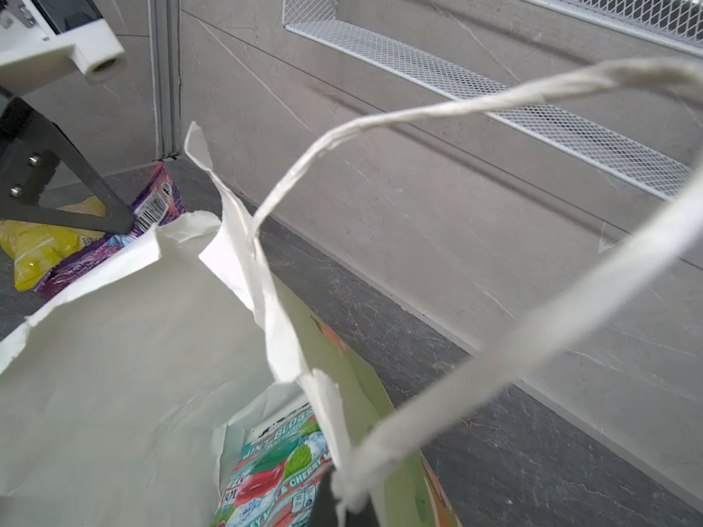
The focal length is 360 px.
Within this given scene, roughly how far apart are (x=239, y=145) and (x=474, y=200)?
432 mm

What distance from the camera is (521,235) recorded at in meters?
0.464

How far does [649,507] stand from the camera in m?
0.410

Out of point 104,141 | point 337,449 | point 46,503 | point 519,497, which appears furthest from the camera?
point 104,141

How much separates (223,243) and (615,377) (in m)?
0.525

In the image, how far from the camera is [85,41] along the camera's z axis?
0.236 metres

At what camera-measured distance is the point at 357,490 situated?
76 millimetres

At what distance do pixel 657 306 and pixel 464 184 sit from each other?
0.254 metres

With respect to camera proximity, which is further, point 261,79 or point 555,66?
point 261,79

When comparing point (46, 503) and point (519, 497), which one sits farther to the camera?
point (519, 497)

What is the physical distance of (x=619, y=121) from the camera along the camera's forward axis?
37.5cm

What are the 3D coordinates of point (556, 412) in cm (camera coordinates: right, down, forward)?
(28.7, 19.7, 50.2)

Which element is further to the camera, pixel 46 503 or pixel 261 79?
pixel 261 79

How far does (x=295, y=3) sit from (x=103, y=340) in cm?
38.4

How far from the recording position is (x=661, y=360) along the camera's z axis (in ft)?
1.406

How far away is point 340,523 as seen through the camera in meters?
0.071

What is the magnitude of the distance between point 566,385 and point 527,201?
0.817 feet

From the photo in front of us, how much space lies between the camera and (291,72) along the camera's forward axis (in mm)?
561

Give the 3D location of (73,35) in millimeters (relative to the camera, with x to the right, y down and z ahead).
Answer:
(-176, -135, 232)

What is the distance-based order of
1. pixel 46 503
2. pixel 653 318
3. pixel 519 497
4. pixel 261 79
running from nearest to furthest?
pixel 46 503
pixel 519 497
pixel 653 318
pixel 261 79

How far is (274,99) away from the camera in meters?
0.594

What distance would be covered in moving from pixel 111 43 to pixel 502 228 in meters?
0.433

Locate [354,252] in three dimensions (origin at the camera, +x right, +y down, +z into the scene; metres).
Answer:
(0.003, -0.016, 0.614)
